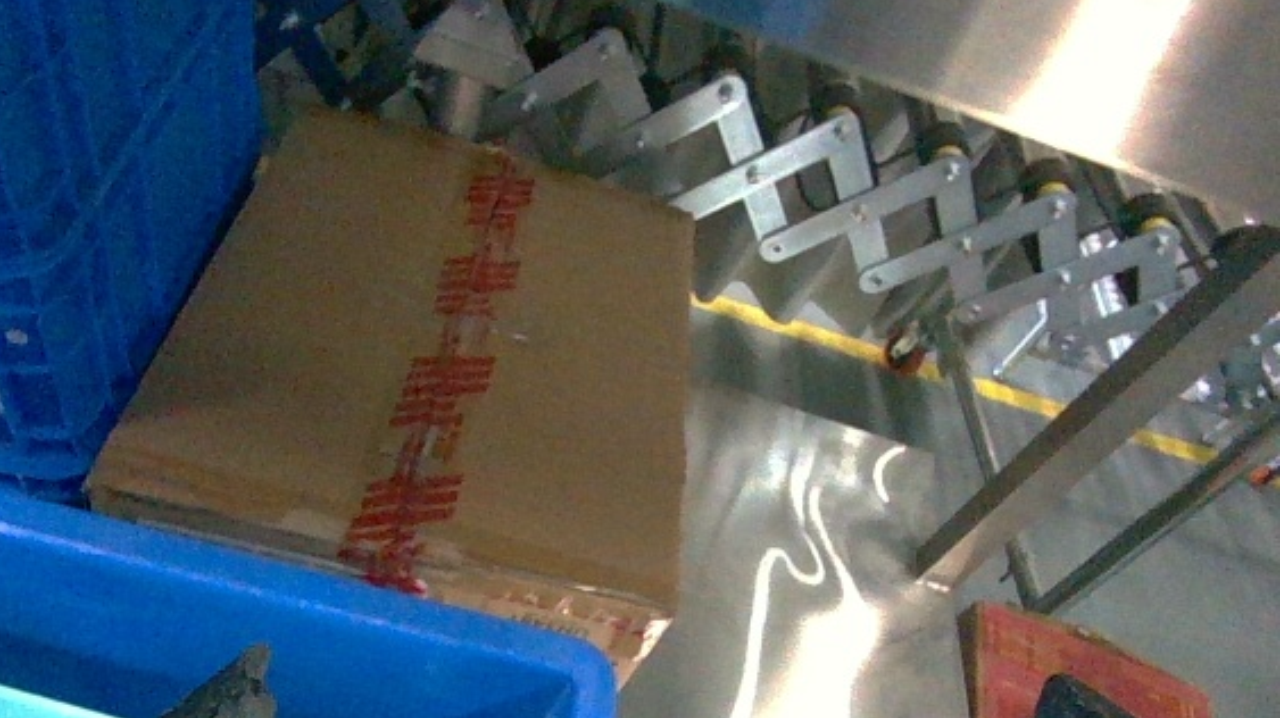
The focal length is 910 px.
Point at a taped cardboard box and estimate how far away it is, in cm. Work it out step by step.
Location: (419, 380)
Edge pixels: (193, 296), (682, 454)
Span in pixels = sqrt((682 - 193)^2 + (454 - 296)^2) = 514 px
Physical span: about 36.8 cm
Distance = focal length * physical span / span in pixels = 910 * 36.8 / 514 = 65.2 cm
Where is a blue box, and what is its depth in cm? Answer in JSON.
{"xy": [474, 716], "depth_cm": 38.3}
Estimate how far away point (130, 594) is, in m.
0.350
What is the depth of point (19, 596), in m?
0.362
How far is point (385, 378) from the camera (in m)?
0.646
